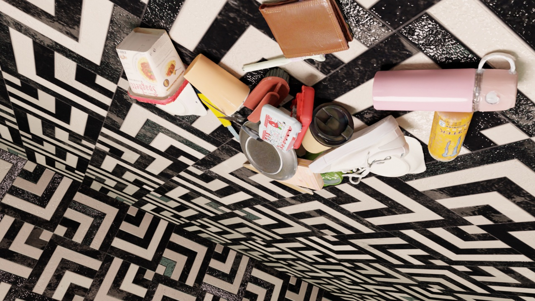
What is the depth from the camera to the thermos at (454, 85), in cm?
59.0
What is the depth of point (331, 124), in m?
0.760
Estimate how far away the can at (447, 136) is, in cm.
68.0
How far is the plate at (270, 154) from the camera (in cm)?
94.9
